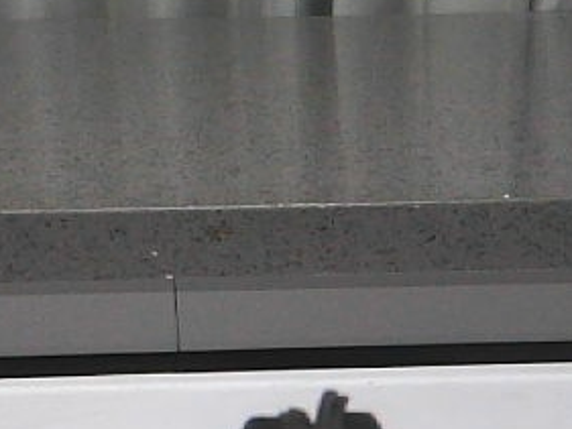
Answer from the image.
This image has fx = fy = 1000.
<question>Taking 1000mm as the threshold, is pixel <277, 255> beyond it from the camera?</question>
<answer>No</answer>
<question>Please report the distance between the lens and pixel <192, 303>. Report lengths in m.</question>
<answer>0.541m</answer>
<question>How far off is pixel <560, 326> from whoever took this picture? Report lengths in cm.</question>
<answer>54.4cm</answer>
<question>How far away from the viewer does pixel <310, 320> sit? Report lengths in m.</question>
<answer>0.546m</answer>
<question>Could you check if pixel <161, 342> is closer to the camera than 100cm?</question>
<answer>Yes</answer>
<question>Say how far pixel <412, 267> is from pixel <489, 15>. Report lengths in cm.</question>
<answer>63.3cm</answer>
